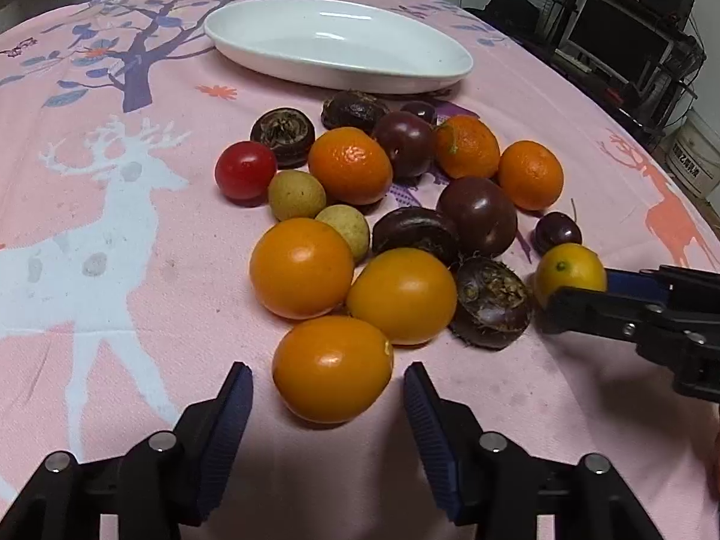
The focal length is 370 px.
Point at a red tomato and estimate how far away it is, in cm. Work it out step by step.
Position in the image: (246, 166)
Endpoints: (229, 199), (258, 143)
Size in the image = sqrt((258 - 229)^2 + (199 - 143)^2) = 63 px
Real size ≈ 3.0 cm
Depth = focal length * real size / size in the image = 370 * 3.0 / 63 = 17.6 cm
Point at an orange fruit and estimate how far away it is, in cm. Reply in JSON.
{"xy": [330, 363], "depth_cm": 10.4}
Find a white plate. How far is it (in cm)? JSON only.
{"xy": [336, 45], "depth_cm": 32.0}
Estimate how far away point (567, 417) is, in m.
0.127
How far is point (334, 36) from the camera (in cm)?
33.6
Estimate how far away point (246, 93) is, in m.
0.241
